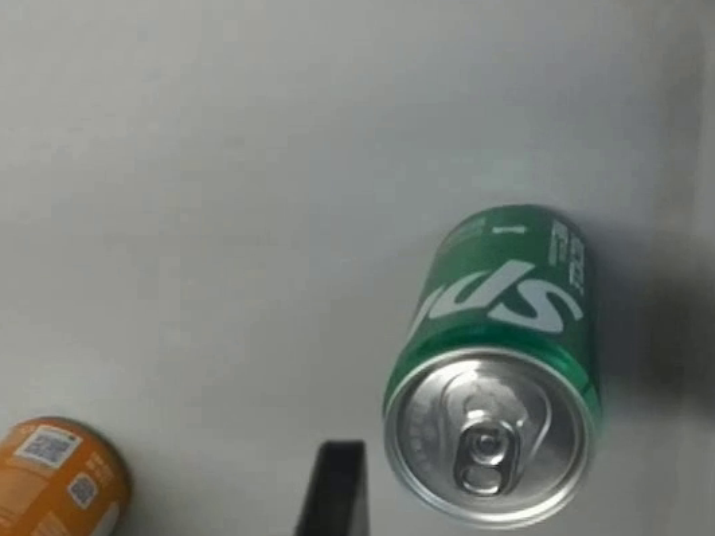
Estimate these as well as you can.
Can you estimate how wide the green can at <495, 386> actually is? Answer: 0.049 meters
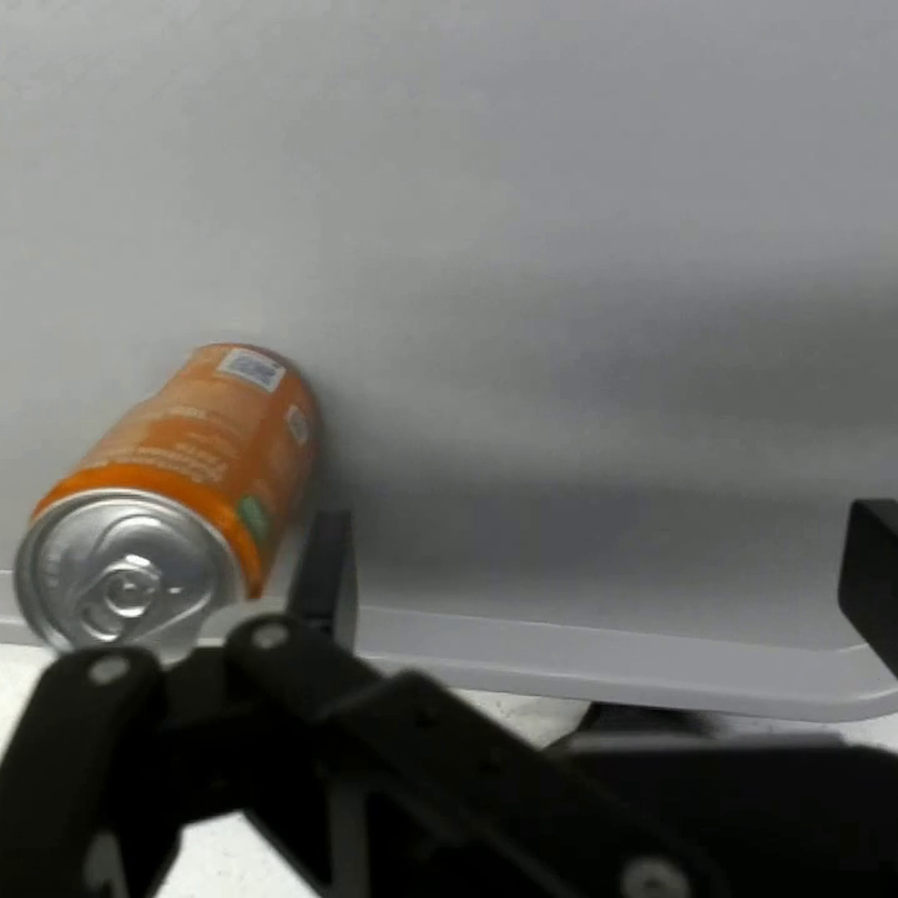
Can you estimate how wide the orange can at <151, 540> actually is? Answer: 0.056 meters
